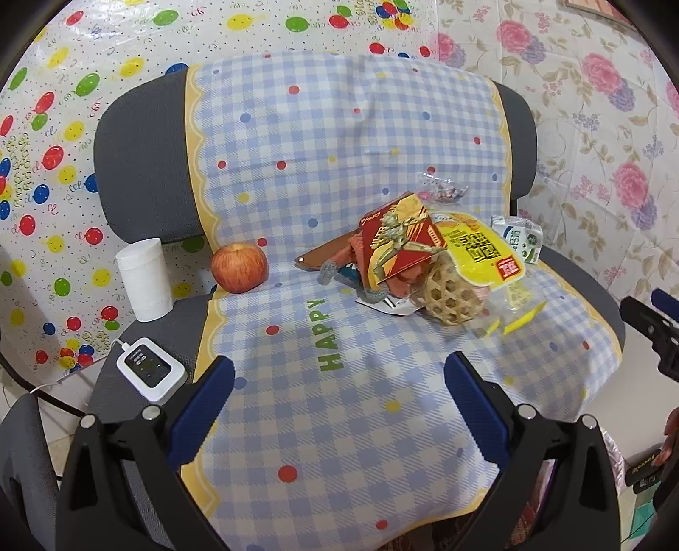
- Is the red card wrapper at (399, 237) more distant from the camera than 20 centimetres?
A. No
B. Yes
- B. Yes
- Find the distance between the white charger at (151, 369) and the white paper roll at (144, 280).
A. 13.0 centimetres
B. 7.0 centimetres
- A. 13.0 centimetres
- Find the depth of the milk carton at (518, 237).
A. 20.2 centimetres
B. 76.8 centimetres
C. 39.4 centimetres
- C. 39.4 centimetres
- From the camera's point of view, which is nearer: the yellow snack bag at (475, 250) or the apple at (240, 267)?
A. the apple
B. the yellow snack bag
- B. the yellow snack bag
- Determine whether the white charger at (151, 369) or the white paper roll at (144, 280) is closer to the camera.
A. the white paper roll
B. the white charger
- B. the white charger
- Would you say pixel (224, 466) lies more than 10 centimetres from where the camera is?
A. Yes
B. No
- A. Yes
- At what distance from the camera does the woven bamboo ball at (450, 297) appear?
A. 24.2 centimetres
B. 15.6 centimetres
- A. 24.2 centimetres
